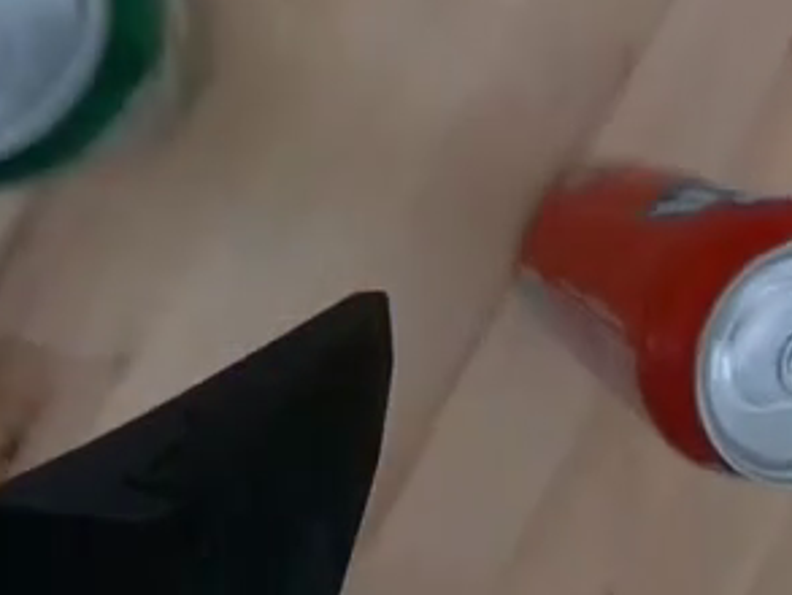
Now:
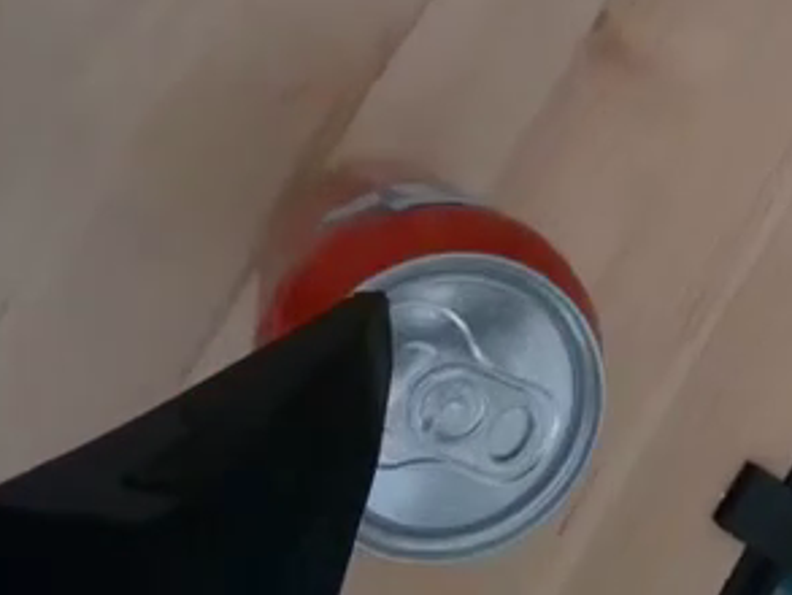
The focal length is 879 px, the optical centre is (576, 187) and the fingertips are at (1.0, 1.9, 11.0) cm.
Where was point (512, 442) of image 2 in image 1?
out of view
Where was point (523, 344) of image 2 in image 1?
out of view
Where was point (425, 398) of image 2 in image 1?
[791, 356]
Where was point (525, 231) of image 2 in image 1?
out of view
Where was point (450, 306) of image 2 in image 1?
out of view
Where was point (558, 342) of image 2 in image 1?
out of view
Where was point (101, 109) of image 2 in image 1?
[400, 131]
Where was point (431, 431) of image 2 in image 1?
out of view
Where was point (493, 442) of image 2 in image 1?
out of view
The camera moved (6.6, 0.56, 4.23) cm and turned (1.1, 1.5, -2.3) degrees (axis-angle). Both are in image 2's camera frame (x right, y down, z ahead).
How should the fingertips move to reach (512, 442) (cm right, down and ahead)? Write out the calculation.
In image 1: out of view, so can't triangulate
Depth ≈ 15.2 cm
Right of the camera = (x − centre x) × depth ÷ focal length = (512 − 576) × 15.2 ÷ 879 = -1.1 cm
Down from the camera = (y − centre y) × depth ÷ focal length = (442 − 187) × 15.2 ÷ 879 = 4.4 cm
From the fingertips = (right, down, depth) − fingertips = (-1.1, 4.4, 15.2) − (1.0, 1.9, 11.0) = (-2.1, 2.5, 4.2) cm
Between the fingers? no
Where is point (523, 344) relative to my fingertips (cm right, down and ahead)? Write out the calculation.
In image 1: out of view, so can't triangulate
Depth ≈ 15.2 cm
Right of the camera = (x − centre x) × depth ÷ focal length = (523 − 576) × 15.2 ÷ 879 = -0.9 cm
Down from the camera = (y − centre y) × depth ÷ focal length = (344 − 187) × 15.2 ÷ 879 = 2.7 cm
From the fingertips = (right, down, depth) − fingertips = (-0.9, 2.7, 15.2) − (1.0, 1.9, 11.0) = (-1.9, 0.8, 4.2) cm
Between the fingers? no
